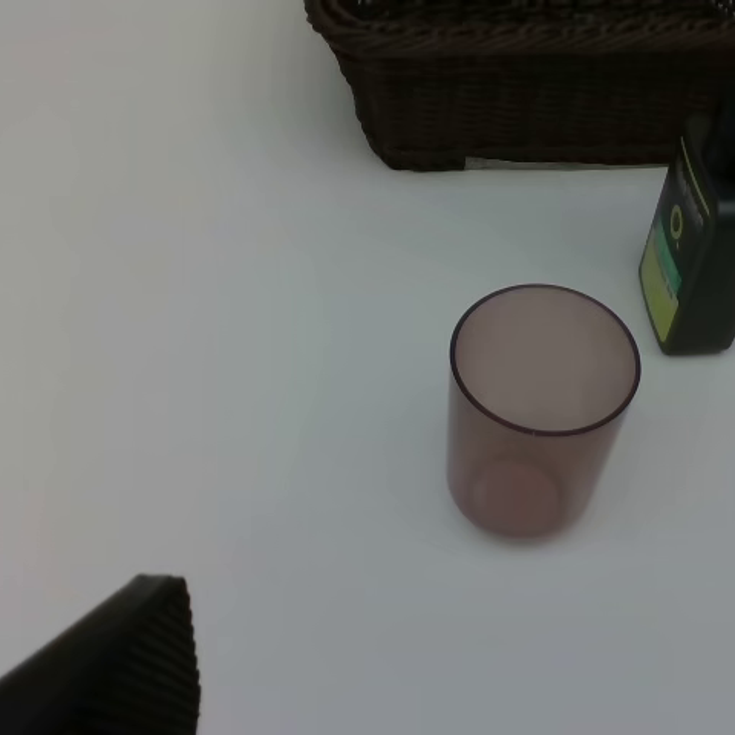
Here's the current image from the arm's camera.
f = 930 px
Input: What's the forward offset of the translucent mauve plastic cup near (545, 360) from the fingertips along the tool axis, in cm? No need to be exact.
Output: 25 cm.
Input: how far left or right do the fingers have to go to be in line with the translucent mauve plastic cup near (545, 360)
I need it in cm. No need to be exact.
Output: Best guess: 3 cm right.
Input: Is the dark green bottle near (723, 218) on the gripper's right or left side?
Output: Easy: right.
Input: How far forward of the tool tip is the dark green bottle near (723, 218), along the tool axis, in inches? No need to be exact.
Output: That'd be 11 in.
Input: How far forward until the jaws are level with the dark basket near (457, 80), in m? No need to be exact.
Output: Something like 0.41 m.
